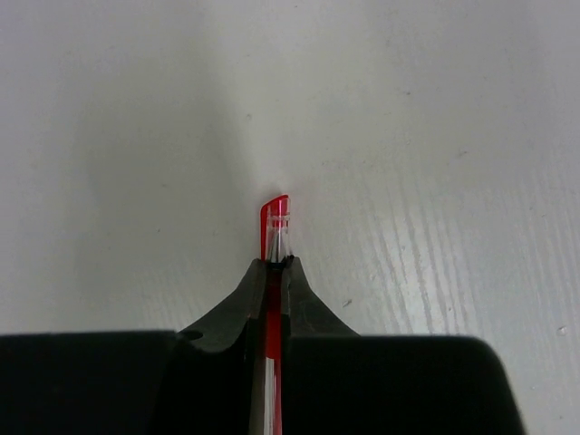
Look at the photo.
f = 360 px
Guess how far point 317,25 is from the lens. Use cm.
14.8
How much further from the lens than point 279,298 is the pen near 275,223? Use cm.
4.6
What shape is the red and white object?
It is long and thin, like a stick.
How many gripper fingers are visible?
There are two gripper fingers visible.
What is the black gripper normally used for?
Gripping and holding objects.
Give the depth of point 404,123 relative to the camera. Use cm.
14.9
